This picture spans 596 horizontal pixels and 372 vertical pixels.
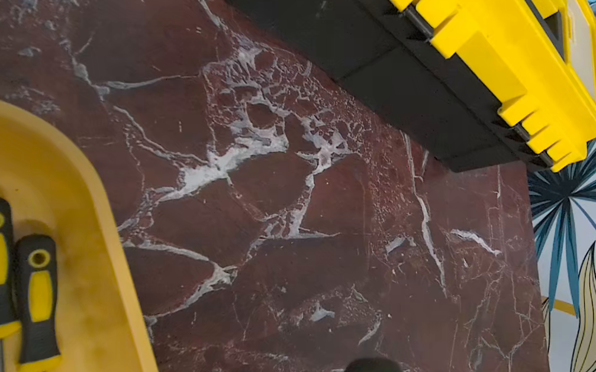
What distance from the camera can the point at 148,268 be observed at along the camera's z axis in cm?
26.5

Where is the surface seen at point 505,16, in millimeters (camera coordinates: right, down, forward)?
(144, -111, 255)

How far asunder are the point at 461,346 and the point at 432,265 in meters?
0.099

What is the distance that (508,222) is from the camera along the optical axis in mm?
562

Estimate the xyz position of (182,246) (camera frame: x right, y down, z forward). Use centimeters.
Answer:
(-7.2, 3.7, 27.8)

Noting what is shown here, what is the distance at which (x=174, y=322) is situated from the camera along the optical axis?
268mm

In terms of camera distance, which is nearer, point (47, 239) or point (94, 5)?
point (47, 239)

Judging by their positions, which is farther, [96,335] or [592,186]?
[592,186]

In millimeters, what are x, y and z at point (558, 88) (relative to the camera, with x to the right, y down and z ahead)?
(219, -77, 300)

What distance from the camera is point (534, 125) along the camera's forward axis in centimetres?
32.1

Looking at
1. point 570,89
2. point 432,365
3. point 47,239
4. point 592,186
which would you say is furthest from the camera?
point 592,186

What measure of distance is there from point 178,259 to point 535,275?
56.6 cm

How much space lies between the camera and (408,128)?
1.378 feet

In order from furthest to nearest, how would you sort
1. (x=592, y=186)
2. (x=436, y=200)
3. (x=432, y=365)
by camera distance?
(x=592, y=186)
(x=436, y=200)
(x=432, y=365)

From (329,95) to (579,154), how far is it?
0.255m

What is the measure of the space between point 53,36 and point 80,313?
0.147 meters

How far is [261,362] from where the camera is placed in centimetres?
29.6

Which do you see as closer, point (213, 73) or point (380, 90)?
point (213, 73)

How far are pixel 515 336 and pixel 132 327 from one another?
520 mm

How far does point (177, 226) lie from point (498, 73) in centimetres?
25.5

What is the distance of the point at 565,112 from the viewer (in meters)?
0.321

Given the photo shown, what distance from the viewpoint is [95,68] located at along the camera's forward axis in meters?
0.267

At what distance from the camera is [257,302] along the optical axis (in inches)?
11.86
